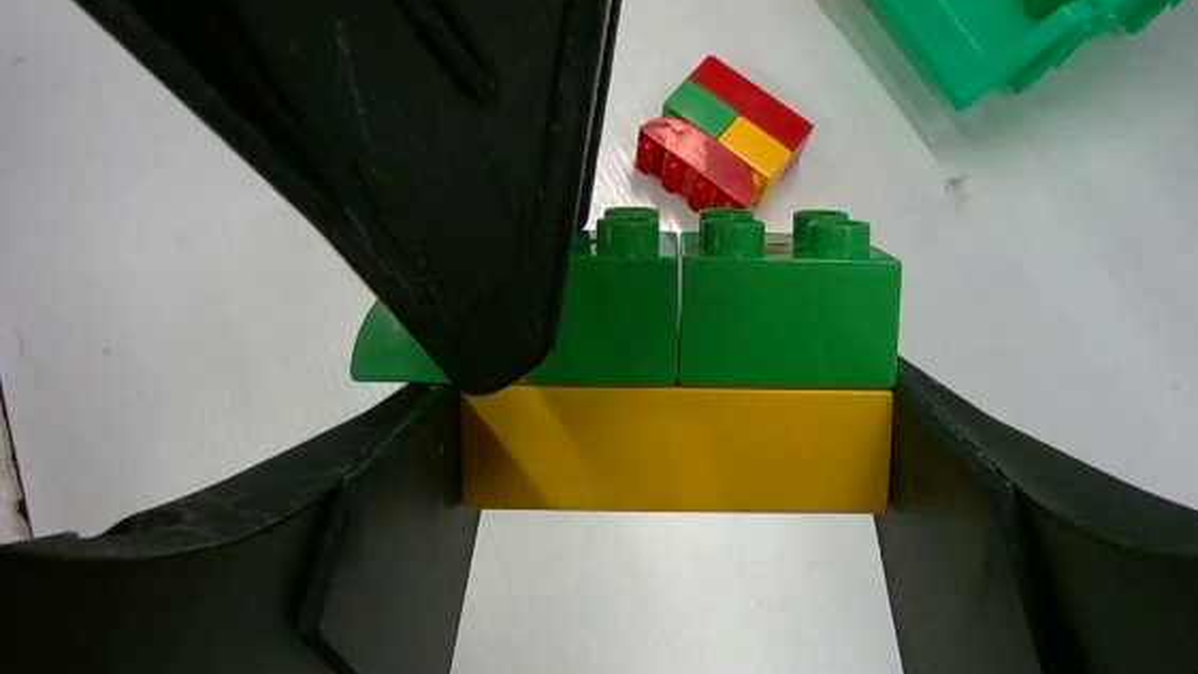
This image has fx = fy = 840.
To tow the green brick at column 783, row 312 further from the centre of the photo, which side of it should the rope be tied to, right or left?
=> Right.
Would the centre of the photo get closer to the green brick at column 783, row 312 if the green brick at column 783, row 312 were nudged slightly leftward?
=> Yes.
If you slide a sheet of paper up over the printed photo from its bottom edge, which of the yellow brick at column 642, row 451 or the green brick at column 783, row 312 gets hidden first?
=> The yellow brick.
